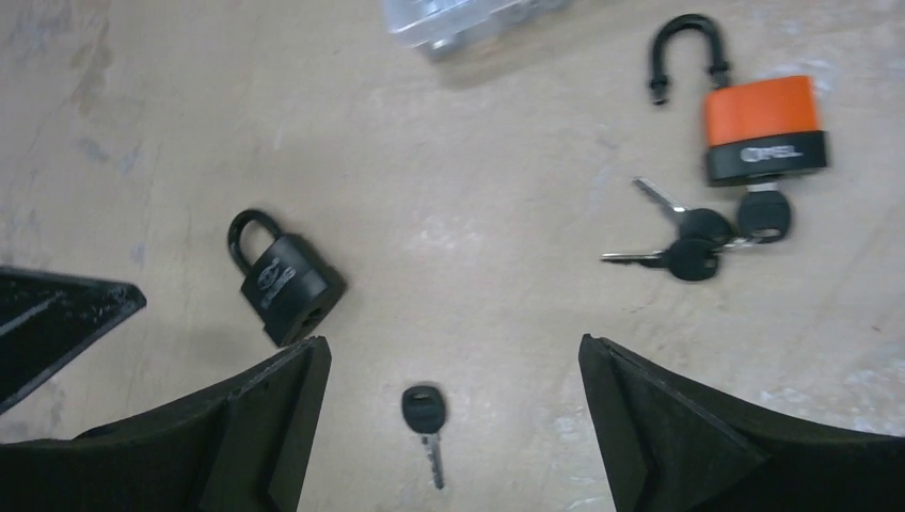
Suppose the black-headed key near (689, 258) got nudged directly toward the padlock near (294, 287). Would it move to the left or right in the image?
A. right B. left
=> B.
If this photo were rotated a quarter turn anticlockwise, which part would the black-headed key near (689, 258) end up in, top or bottom?
A. bottom B. top
=> B.
